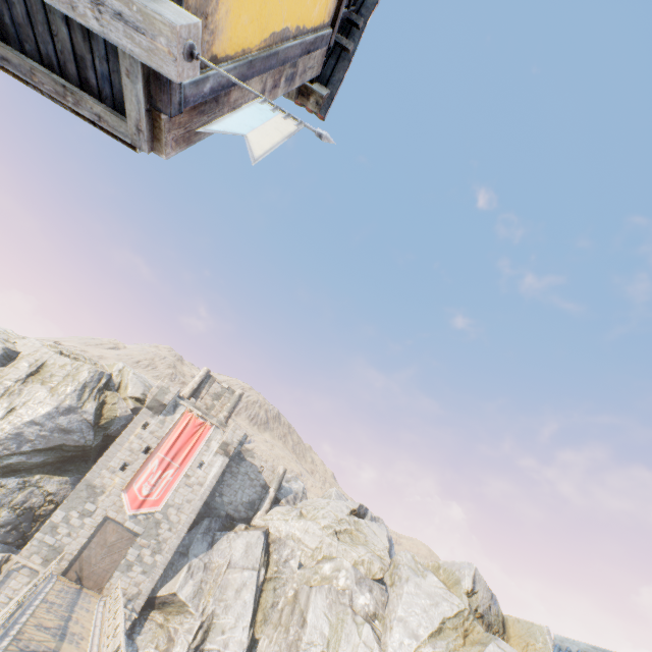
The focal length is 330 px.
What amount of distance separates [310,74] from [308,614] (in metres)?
31.1

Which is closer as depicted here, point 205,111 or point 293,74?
point 205,111

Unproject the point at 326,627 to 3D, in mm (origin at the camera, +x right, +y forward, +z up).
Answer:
(36, 23031, -21268)

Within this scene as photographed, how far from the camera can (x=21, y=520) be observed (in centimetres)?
2352

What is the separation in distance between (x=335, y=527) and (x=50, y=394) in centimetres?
2796

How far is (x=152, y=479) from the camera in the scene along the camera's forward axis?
88.7 feet

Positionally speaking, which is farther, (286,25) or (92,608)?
(92,608)

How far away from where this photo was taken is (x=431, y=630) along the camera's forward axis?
72.5ft

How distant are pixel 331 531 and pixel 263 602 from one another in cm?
798

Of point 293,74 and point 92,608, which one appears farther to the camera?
point 92,608

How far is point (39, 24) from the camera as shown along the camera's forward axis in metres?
2.07

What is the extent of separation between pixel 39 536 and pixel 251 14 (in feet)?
108

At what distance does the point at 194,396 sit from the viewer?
120 feet

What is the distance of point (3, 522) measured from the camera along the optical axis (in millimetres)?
22859

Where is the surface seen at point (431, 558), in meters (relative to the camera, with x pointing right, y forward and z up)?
(22.94, 70.94, -50.65)

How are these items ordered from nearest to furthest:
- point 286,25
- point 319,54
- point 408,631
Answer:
point 286,25
point 319,54
point 408,631

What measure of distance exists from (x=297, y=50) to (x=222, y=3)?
4.72ft

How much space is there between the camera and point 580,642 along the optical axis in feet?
19.6

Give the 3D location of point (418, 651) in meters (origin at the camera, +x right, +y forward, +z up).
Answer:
(5.91, 20.89, -20.86)

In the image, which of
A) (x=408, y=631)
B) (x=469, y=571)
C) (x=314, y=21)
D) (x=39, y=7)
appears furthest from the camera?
(x=469, y=571)

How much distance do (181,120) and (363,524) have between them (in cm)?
3940

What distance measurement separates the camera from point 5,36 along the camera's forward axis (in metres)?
2.22

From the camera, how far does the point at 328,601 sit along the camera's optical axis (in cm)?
2448
